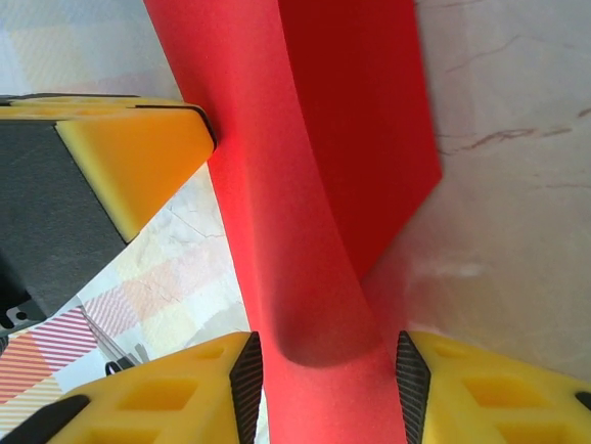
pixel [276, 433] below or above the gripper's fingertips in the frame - Below.
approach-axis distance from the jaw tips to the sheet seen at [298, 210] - 0.6 in.
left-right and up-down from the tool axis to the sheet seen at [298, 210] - 0.3 in to the left and 1.1 in up.
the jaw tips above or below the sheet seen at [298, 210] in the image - Below.
